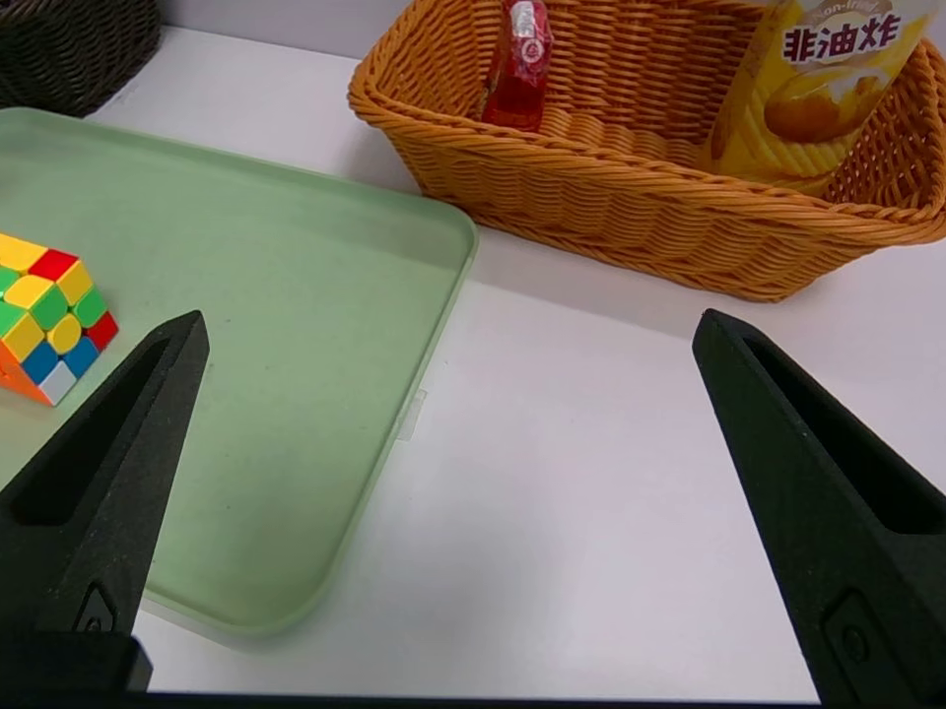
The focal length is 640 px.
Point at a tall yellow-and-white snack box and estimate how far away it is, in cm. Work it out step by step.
Position in the image: (818, 84)
Endpoints: (749, 43), (871, 112)
Size in the image = √((871 − 749)² + (112 − 43)²) = 140 px
Real size ≈ 6.4 cm
Distance from the camera = focal length × real size / size in the image = 640 × 6.4 / 140 = 29.3 cm
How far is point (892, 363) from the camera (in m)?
0.34
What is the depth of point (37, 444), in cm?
31.2
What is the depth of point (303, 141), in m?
0.47
